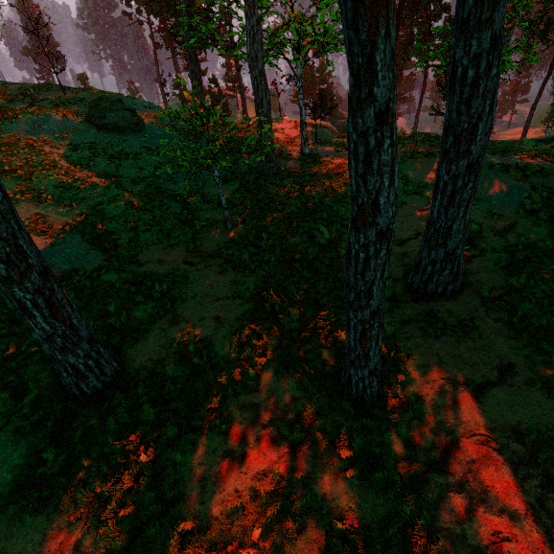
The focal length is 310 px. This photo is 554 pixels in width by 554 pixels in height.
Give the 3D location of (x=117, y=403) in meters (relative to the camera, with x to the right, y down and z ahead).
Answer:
(-3.36, 2.65, 6.61)

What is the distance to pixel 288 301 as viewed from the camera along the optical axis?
8.73 metres

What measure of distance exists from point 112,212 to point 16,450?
9688 millimetres

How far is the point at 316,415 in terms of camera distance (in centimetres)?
592

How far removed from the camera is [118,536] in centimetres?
474

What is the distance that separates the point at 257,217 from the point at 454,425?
10.8m

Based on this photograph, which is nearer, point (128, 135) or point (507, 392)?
point (507, 392)

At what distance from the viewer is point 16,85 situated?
24099 millimetres

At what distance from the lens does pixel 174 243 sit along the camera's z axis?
12.2 m

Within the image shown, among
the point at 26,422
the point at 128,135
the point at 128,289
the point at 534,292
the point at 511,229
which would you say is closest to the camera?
the point at 26,422

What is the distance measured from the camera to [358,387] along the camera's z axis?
5816 mm

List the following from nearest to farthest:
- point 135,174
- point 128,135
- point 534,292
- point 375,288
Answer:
1. point 375,288
2. point 534,292
3. point 135,174
4. point 128,135

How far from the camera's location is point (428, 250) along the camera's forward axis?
7677mm

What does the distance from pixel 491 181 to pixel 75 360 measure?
15.7 m

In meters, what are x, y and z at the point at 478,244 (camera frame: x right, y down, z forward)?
(6.49, -1.05, 9.74)

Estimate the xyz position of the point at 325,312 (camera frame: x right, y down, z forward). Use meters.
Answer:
(1.27, 0.93, 8.03)

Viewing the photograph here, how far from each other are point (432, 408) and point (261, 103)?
16.7 m

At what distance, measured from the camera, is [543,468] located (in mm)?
4608

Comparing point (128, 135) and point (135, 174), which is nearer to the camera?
point (135, 174)

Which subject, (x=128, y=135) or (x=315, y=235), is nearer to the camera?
(x=315, y=235)

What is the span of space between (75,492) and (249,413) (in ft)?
10.0

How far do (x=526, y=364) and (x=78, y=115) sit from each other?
2477 centimetres

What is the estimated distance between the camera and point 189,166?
410 inches
